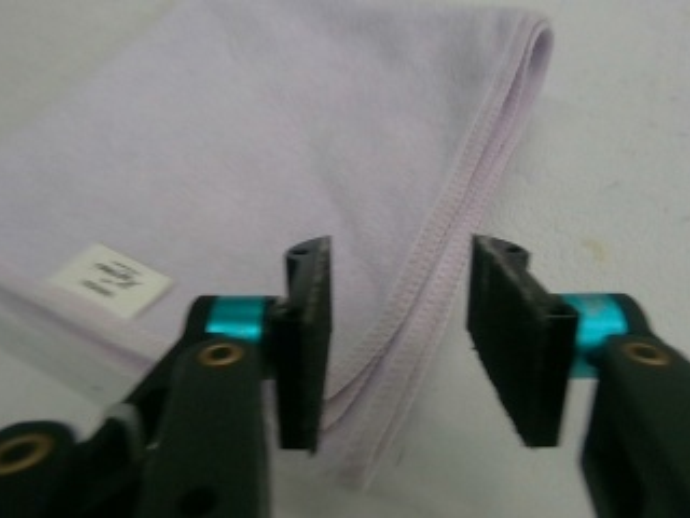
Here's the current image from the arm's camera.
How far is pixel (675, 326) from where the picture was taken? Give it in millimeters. ~142 millimeters
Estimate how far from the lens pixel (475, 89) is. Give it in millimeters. ~161 millimeters
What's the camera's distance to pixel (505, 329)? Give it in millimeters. ~84 millimeters
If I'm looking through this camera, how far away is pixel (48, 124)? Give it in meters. ~0.166 meters
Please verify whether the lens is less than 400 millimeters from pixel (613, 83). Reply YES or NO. YES
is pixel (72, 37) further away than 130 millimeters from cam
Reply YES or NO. YES
